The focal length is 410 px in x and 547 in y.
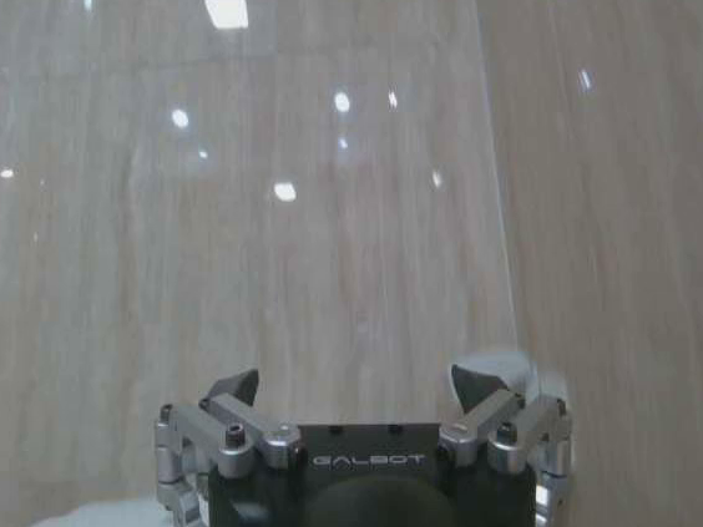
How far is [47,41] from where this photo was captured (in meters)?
0.705

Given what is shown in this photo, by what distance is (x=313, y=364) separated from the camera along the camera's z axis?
59.0 cm

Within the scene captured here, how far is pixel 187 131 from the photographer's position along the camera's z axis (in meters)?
0.661

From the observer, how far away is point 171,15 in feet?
2.365

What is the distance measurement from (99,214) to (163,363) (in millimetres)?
210

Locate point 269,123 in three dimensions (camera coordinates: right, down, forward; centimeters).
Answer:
(-13.7, -17.4, 66.5)

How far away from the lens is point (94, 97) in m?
0.678

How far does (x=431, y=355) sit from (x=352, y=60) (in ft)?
1.306

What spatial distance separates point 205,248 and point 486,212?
435 millimetres

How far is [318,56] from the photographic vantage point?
2.288ft

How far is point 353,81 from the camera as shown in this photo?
68.4 cm

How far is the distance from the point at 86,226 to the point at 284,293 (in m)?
0.330

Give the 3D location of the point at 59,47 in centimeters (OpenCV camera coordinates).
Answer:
(-53.0, -29.3, 70.3)

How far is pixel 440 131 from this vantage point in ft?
2.156

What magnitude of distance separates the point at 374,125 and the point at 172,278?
1.206ft

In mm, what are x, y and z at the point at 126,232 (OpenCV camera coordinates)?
(-354, -36, 617)

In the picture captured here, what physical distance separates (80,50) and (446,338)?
2.416 feet

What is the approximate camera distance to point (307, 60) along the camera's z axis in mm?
696
